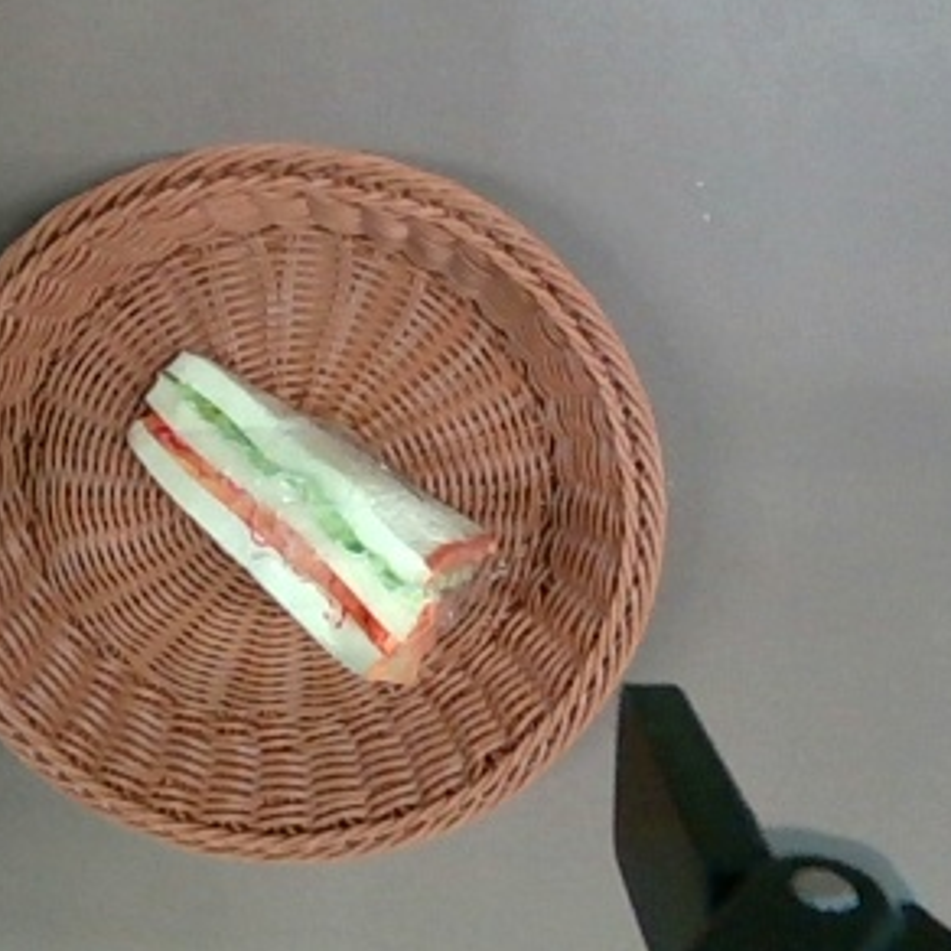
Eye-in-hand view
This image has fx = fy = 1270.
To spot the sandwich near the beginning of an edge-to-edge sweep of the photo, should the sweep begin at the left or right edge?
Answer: Left
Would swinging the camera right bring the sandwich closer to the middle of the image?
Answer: No
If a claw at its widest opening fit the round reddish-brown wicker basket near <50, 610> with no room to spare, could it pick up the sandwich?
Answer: Yes
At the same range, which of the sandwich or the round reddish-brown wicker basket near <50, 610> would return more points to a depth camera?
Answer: The round reddish-brown wicker basket
